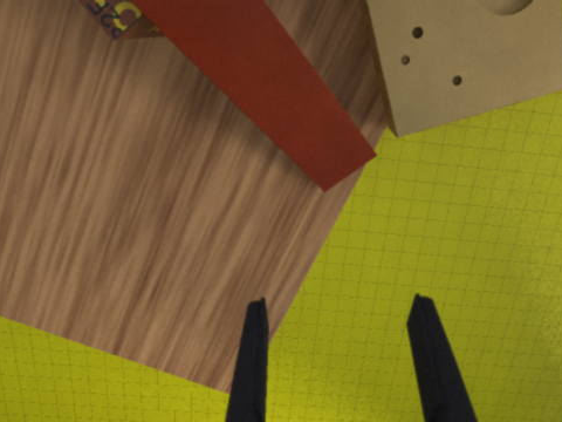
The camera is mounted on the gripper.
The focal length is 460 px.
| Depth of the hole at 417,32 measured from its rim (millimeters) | 10 |
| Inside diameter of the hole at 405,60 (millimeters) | 5 |
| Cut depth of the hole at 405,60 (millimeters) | 5 |
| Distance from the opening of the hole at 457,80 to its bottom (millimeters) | 6 |
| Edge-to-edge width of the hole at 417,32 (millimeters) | 6 |
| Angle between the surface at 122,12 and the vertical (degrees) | 90 |
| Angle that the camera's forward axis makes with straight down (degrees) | 22 |
